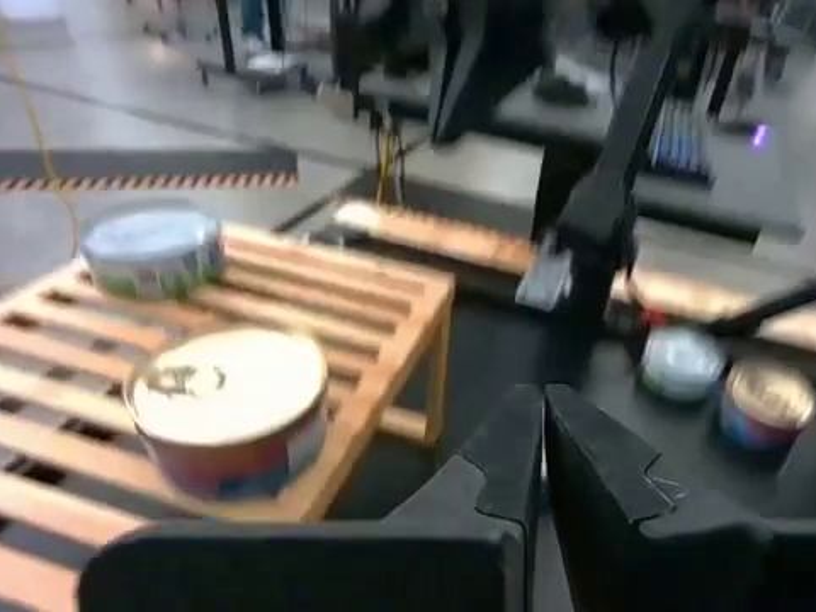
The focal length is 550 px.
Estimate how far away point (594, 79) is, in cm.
118.2
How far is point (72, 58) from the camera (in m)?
4.107
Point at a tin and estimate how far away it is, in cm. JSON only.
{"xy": [225, 396], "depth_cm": 23.9}
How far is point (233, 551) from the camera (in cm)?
3.4
